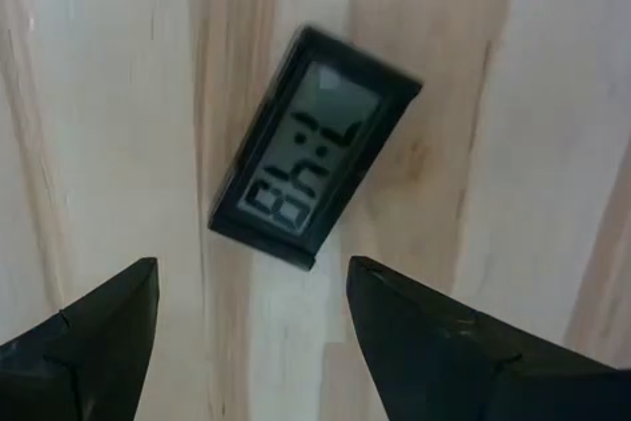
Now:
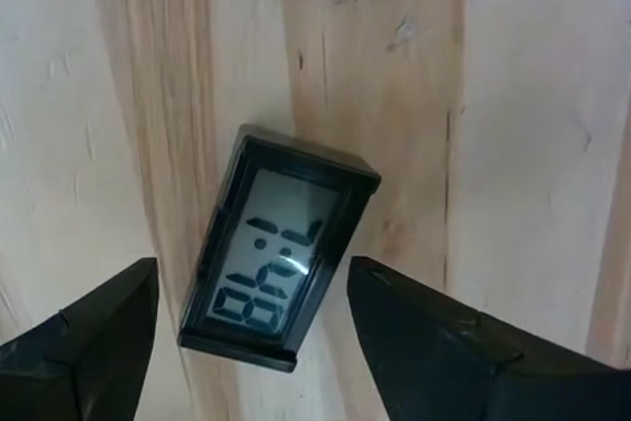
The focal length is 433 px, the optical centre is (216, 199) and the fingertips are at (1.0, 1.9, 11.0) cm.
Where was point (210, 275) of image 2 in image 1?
[248, 164]
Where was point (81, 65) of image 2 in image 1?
out of view
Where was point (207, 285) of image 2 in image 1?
[243, 174]
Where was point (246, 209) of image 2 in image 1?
[293, 103]
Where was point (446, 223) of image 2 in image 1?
[469, 155]
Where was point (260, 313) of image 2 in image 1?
[288, 210]
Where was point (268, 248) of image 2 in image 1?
[306, 144]
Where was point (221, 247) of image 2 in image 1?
[263, 138]
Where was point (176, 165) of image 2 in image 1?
[230, 60]
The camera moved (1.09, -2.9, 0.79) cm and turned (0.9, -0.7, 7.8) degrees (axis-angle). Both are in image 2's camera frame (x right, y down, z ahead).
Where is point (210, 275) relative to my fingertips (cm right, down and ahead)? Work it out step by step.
Match in image 1: (248, 164)
Lens distortion: small
With the camera's turn undone = (248, 164) rotated by (-0.9, 0.7, -7.8) degrees = (249, 166)
Disparity in y = 166 - 275 = -109 px
Pixels from centre = 166 - 199 = -33 px
Depth = (focal length * move down - pixels from centre * move ahead) / disparity = (433 * (-2.9) - (-33) * 0.79) / (-109) = (-1255.7 - (-26.07)) / (-109) = -1229.63 / (-109) = 11.3 cm
Right of the camera = (x - centre x) * depth / focal length = (210 - 216) * 11.3 / 433 = -0.2 cm
Down from the camera = (y - centre y) * depth / focal length = (275 - 199) * 11.3 / 433 = 2.0 cm
From the fingertips = (right, down, depth) - fingertips = (-0.2, 2.0, 11.3) - (1.0, 1.9, 11.0) = (-1.2, 0.1, 0.3) cm
Between the fingers? yes
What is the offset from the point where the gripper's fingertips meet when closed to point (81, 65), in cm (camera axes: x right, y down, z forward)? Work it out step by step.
Match in image 1: out of view, so can't triangulate
Depth by eye ~ 10.6 cm
Right of the camera = (x - centre x) * depth / focal length = (81 - 216) * 10.6 / 433 = -3.3 cm
Down from the camera = (y - centre y) * depth / focal length = (65 - 199) * 10.6 / 433 = -3.3 cm
From the fingertips = (right, down, depth) - fingertips = (-3.3, -3.3, 10.6) - (1.0, 1.9, 11.0) = (-4.3, -5.2, -0.4) cm
Between the fingers? no
